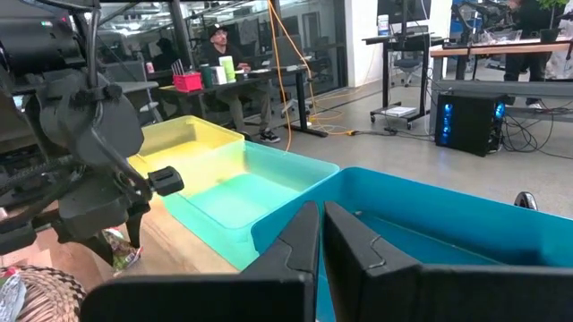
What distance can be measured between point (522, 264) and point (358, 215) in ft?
0.613

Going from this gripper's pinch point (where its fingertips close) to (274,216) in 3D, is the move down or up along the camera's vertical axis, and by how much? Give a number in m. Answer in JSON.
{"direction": "down", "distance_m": 0.040}

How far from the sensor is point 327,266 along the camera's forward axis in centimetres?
8.9

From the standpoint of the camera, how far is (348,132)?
3.279 meters

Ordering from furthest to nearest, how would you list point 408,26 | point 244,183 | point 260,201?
point 408,26
point 244,183
point 260,201

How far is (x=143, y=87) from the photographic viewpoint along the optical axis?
106.7 cm

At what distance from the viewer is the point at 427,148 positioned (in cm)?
267.3

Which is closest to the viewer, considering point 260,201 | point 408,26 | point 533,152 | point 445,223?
point 445,223

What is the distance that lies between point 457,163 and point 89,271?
254.9cm

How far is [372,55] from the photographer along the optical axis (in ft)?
17.921

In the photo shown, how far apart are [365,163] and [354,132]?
85.2 cm

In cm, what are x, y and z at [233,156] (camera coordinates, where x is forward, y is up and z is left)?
(57.0, 1.2, 11.1)

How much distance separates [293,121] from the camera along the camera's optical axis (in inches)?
145.72

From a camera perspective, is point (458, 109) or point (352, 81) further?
point (352, 81)

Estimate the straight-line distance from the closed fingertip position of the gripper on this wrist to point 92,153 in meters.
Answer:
0.214

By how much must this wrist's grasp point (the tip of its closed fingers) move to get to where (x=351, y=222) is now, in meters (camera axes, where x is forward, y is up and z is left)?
(-0.026, 0.001, -0.007)

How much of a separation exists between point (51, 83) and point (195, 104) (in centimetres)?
215.8

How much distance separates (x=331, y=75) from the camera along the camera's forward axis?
5.197m

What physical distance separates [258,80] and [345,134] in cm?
126.6

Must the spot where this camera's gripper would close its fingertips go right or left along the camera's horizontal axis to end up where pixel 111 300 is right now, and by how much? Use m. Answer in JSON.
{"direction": "left", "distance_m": 0.033}

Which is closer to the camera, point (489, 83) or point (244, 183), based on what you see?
point (244, 183)

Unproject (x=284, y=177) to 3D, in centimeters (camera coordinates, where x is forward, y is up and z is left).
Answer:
(51.6, -2.7, 1.0)

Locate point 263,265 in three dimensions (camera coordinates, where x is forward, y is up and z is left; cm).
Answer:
(6.0, -2.1, 0.5)

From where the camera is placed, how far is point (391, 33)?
10.692ft

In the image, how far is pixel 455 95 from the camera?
2561mm

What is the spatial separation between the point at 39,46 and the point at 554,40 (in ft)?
10.333

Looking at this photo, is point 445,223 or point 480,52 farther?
point 480,52
